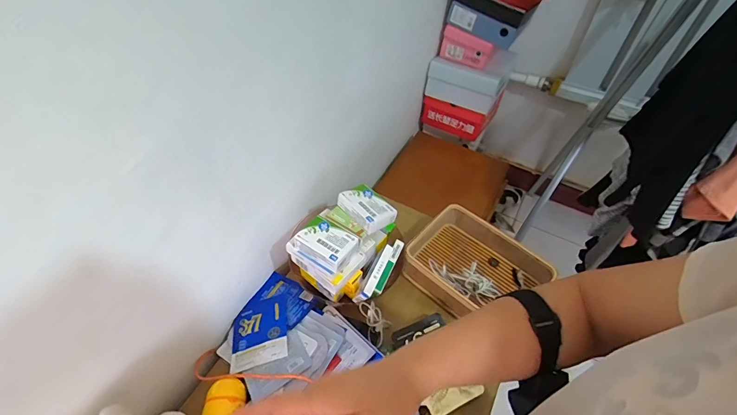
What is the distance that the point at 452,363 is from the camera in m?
0.313

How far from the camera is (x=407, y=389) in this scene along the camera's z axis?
0.282 metres

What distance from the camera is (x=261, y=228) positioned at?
0.775 metres

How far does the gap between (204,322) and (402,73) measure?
925mm

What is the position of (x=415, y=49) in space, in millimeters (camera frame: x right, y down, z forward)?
(149, -497, 1158)

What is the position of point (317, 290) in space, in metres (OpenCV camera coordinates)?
(-0.109, 0.179, 0.789)

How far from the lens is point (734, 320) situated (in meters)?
0.208

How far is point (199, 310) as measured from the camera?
0.659 meters

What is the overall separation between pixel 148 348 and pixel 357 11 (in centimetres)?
87.5

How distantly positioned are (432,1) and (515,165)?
36.84 inches

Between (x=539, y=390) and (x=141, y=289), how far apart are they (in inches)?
20.77

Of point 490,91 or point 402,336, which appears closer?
point 402,336

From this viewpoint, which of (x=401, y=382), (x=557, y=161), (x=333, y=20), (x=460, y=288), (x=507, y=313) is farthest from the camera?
(x=557, y=161)

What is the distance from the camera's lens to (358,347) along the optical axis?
0.671m

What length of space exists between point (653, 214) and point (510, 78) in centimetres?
79.9

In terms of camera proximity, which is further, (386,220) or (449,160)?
(449,160)

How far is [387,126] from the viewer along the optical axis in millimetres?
1298

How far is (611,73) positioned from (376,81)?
0.783 m

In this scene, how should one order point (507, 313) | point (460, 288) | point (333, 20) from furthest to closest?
point (333, 20), point (460, 288), point (507, 313)

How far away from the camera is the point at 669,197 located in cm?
73.1

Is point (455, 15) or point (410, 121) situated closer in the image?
point (455, 15)

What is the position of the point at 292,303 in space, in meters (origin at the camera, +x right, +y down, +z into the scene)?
(-0.161, 0.202, 0.772)

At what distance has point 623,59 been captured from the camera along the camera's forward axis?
1.117 meters
